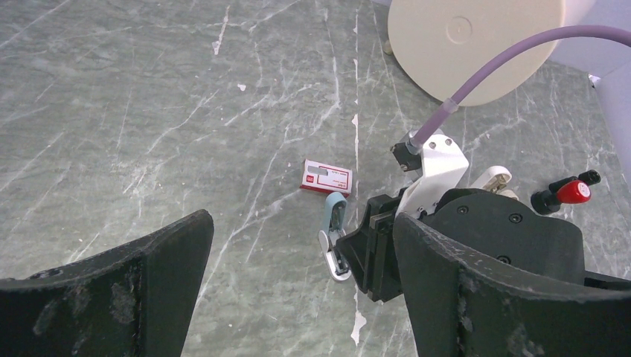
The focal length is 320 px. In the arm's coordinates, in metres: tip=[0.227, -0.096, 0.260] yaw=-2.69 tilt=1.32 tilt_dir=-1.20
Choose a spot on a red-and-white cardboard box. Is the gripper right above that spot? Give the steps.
Red-and-white cardboard box: pixel (327, 178)
Spot straight below the gripper: (241, 280)
Offset right in the picture ≈ 0.098 m
Offset up in the picture ≈ 0.135 m
Picture right, in the arm's axes = (cos(yaw), sin(yaw)) = (cos(-2.69), sin(-2.69)) = (-0.900, -0.436)
Picture up, in the arm's axes = (-sin(yaw), cos(yaw)) = (0.436, -0.900)
Move = offset right × picture right + offset up × picture up = 0.098 × (-0.900, -0.436) + 0.135 × (0.436, -0.900) = (-0.029, -0.164) m
New position = tip + move = (0.227, -0.096) + (-0.029, -0.164) = (0.198, -0.260) m
Distance to move = √((-0.029)² + (-0.164)²) = 0.167 m
Lined up (within 0.02 m)? 0.167 ≥ 0.02, so no
